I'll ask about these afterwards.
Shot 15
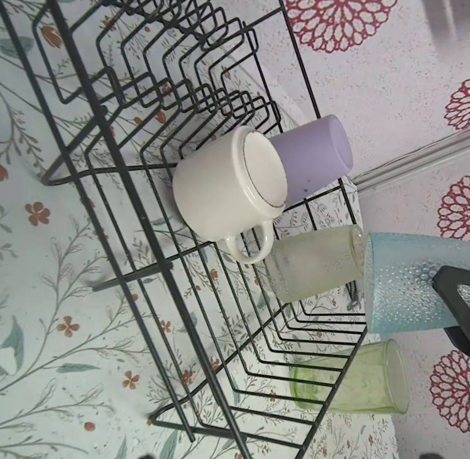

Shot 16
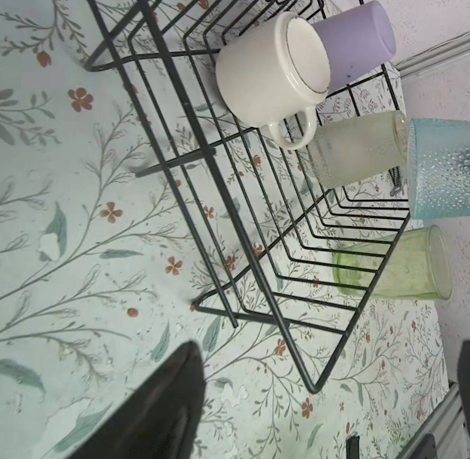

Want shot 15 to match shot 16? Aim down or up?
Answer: Down.
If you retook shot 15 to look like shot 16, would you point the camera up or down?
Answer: Down.
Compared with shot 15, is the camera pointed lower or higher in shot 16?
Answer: Lower.
